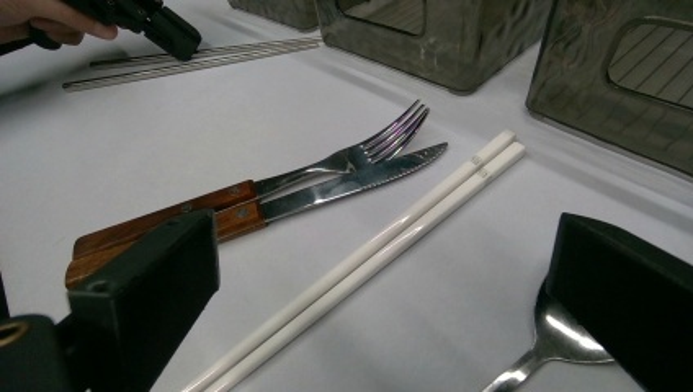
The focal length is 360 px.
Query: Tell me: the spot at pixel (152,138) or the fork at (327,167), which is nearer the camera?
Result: Looks like the fork at (327,167).
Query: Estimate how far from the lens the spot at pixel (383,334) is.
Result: It's 138 millimetres away.
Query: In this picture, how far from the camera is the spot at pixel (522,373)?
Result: Somewhere near 121 millimetres.
